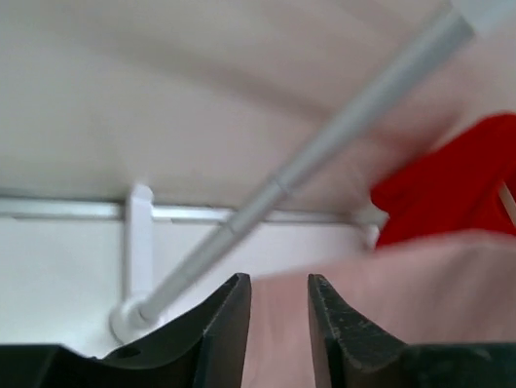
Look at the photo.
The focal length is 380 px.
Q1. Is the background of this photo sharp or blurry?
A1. The background is blurry and out of focus.

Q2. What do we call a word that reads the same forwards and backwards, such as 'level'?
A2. A word like that is called a palindrome.

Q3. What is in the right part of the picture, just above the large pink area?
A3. A piece of red fabric

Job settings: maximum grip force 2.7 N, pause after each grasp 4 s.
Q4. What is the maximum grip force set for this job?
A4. 2.7 N

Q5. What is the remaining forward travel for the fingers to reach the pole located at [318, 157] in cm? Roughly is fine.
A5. 10 centimeters in the pointing direction.

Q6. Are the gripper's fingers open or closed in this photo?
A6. The gripper is open, with a gap between its two fingertips.

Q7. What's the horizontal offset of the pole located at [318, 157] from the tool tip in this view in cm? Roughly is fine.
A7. Roughly 2 centimeters right.

